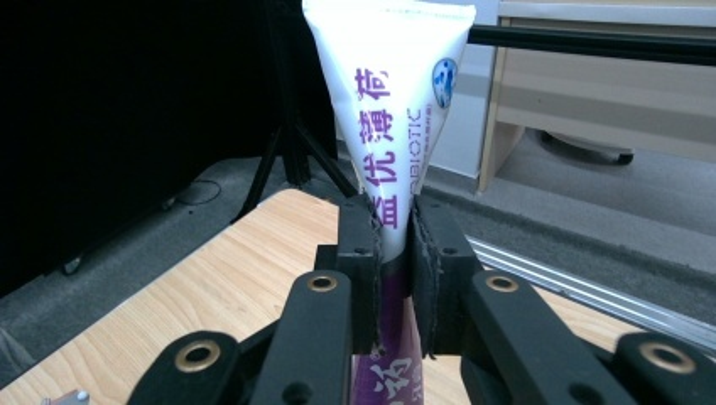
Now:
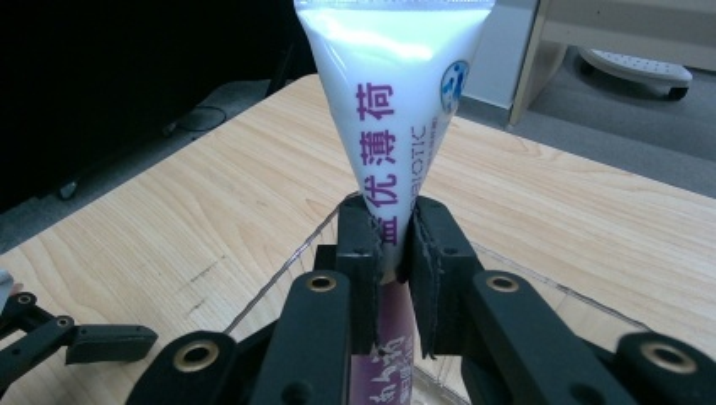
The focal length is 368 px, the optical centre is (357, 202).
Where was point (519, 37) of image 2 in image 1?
[478, 119]
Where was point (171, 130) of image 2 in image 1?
[170, 205]
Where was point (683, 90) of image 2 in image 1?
[629, 156]
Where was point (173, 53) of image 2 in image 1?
[174, 138]
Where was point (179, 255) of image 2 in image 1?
hidden
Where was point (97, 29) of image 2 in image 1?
[109, 125]
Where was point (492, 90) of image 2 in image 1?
[460, 162]
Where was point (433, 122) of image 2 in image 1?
moved
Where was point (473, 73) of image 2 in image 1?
[442, 148]
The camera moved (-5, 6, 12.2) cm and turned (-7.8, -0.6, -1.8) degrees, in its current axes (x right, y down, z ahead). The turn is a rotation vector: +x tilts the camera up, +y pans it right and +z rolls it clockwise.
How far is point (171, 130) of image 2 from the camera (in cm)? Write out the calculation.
In image 1: (170, 205)
Lens distortion: small
With the camera's turn undone = (170, 205) rotated by (7.8, 0.6, 1.8) degrees = (174, 149)
Parallax in y = 149 − 130 = 19 px
Pixels from centre = 149 − 202 = -53 px
Depth = (focal length × move down − pixels from centre × move ahead) ÷ parallax = (368 × 6 − (-53) × 12.2) ÷ 19 = (2208 − (-646.6)) ÷ 19 = 2854.6 ÷ 19 = 150.2 cm
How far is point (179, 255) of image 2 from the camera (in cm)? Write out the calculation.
In image 1: hidden, so can't triangulate
Depth by eye ≈ 27.7 cm
